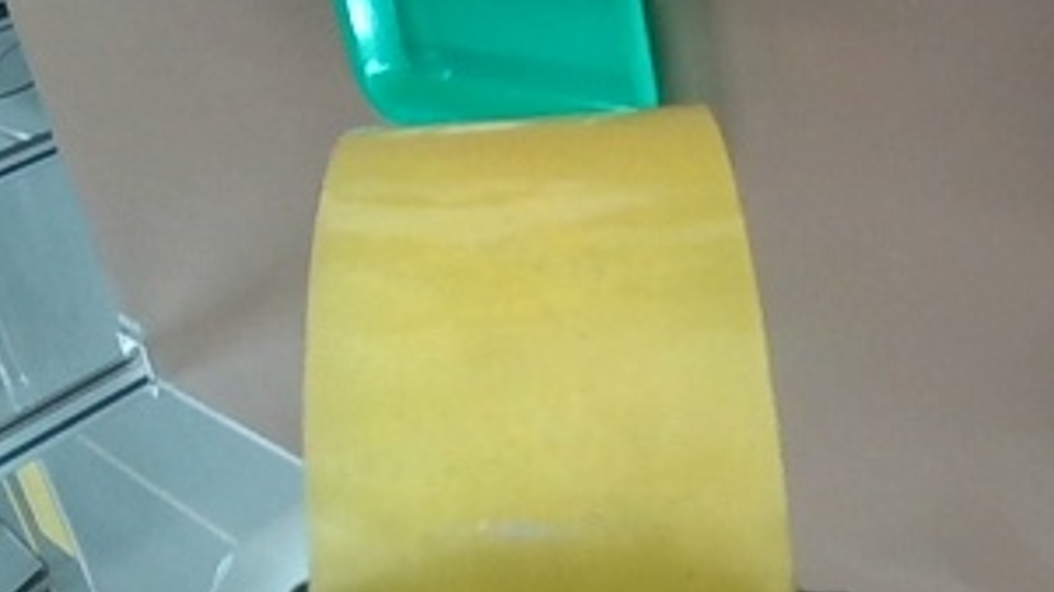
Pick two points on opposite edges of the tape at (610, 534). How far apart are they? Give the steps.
True span ~ 4.8 cm
Endpoints: (312, 560), (787, 520)
Apparent span = sqrt((787 - 312)**2 + (560 - 520)**2) = 477 px
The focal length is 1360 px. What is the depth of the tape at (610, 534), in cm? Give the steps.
Distance from the camera = focal length * true span / apparent span = 1360 * 4.8 / 477 = 13.7 cm
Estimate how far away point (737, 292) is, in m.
0.14
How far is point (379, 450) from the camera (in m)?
0.14
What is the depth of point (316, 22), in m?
0.95
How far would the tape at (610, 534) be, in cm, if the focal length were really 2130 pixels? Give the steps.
Distance from the camera = focal length * true span / apparent span = 2130 * 4.8 / 477 = 21.4 cm
